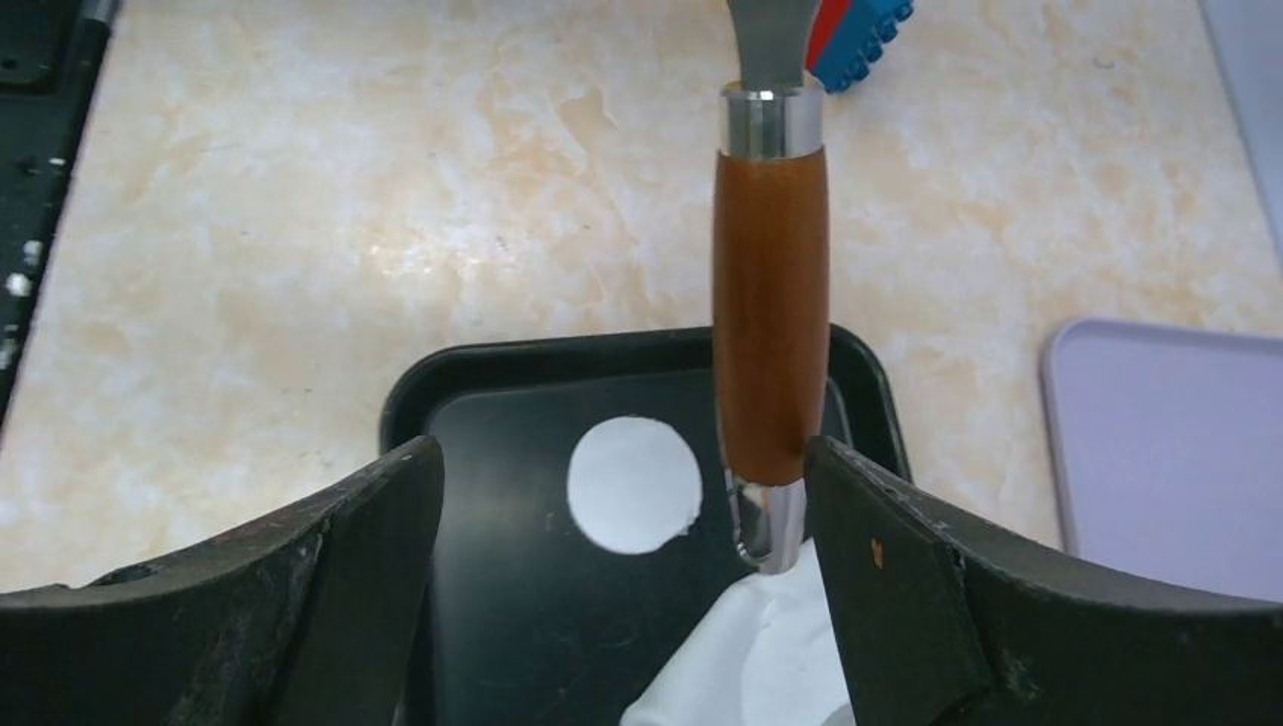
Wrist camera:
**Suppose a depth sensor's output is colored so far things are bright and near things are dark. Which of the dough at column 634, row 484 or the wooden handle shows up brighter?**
The dough

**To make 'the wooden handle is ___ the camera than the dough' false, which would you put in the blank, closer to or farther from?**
Farther from

